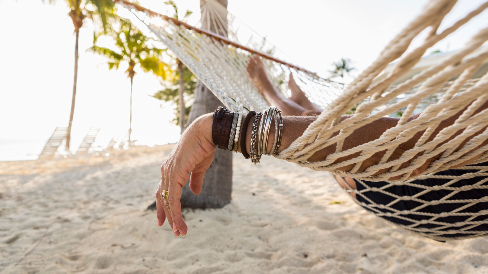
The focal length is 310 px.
real distance the brown leather cuff bracelet at pixel (222, 127) to the braided silver bracelet at pixel (254, 139): 5.0 cm.
the braided silver bracelet at pixel (254, 139) z distance from camera: 41.8 cm.
the braided silver bracelet at pixel (254, 139) span: 6.9 cm.
the brown leather cuff bracelet at pixel (222, 127) grasp width: 2.7 cm.
the black cord bracelet at pixel (245, 133) length: 6.3 cm.
the silver bangle at pixel (261, 133) maximum length: 6.1 cm.
